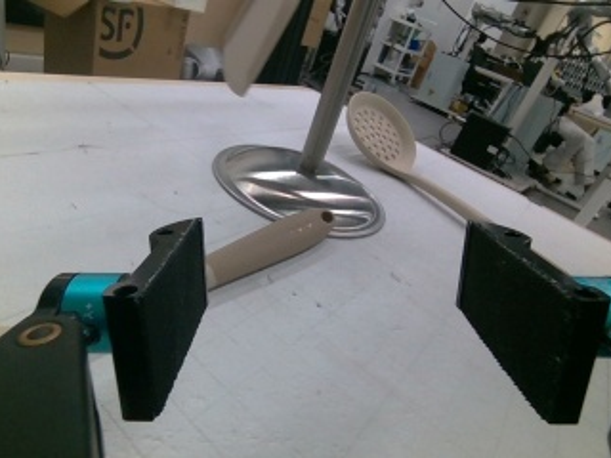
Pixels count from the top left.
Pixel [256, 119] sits 18 inches from the camera.
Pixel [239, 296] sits 8 inches from the camera.
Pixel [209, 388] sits 6 inches from the camera.
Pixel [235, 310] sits 8 inches from the camera.
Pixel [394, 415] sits 7 inches from the camera.
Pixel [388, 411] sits 7 inches from the camera.
